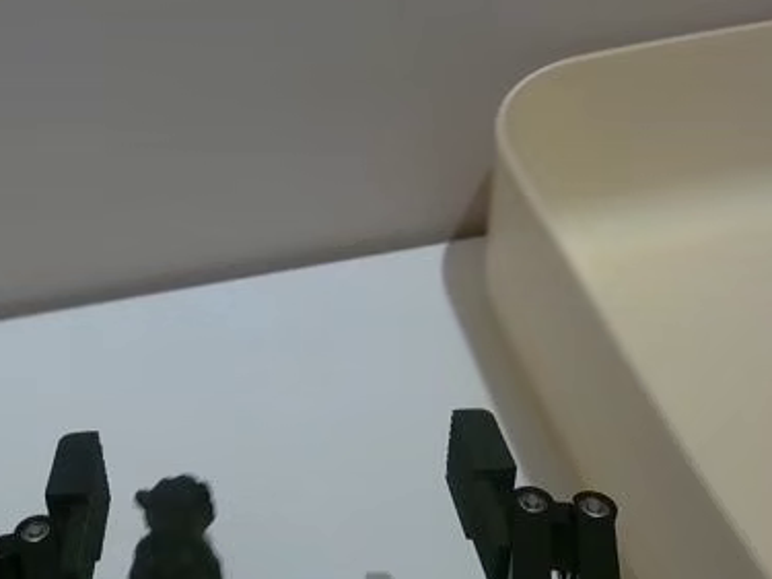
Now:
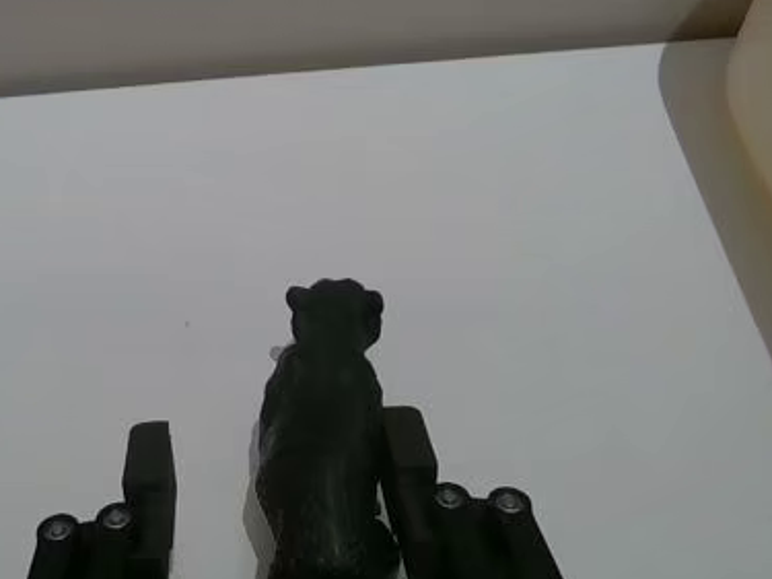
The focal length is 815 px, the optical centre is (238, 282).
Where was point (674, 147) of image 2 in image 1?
[451, 327]
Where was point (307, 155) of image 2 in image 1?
[160, 363]
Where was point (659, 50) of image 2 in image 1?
[439, 247]
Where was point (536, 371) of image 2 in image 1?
[345, 528]
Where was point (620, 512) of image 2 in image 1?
out of view
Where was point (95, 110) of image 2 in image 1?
out of view
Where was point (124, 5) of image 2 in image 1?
[2, 255]
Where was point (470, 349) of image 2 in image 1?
[292, 515]
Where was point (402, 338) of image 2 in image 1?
[237, 512]
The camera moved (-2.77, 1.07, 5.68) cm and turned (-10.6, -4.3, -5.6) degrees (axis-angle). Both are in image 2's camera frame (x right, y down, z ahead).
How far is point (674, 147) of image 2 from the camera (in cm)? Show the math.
In image 1: (451, 327)
Lens distortion: small
Corrected for the turn = (451, 327) rotated by (10.6, 4.3, 5.6) degrees = (521, 199)
Parallax in x = 521 − 674 = -153 px
Pixels from centre = 521 − 238 = 283 px
Depth = (focal length × move right − pixels from centre × move ahead) / parallax = (815 × (-2.77) − 283 × 5.68) / (-153) = (-2257.55 − 1607.44) / (-153) = -3864.99 / (-153) = 25.3 cm
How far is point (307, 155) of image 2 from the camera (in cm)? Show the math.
In image 1: (160, 363)
Lens distortion: small
Corrected for the turn = (160, 363) rotated by (10.6, 4.3, 5.6) degrees = (221, 207)
Parallax in x = 221 − 307 = -86 px
Pixels from centre = 221 − 238 = -17 px
Depth = (focal length × move right − pixels from centre × move ahead) / parallax = (815 × (-2.77) − (-17) × 5.68) / (-86) = (-2257.55 − (-96.56)) / (-86) = -2160.99 / (-86) = 25.1 cm
